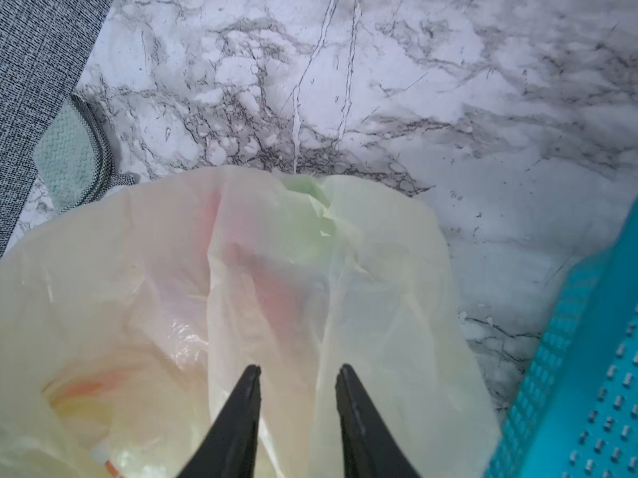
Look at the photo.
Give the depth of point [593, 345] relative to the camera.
12.7 centimeters.
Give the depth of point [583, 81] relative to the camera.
23.0 centimeters.
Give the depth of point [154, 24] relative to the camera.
35.3 centimeters.
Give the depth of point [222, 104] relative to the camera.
31.2 centimeters.
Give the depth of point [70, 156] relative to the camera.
34.1 centimeters.
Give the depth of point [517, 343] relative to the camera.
22.2 centimeters.
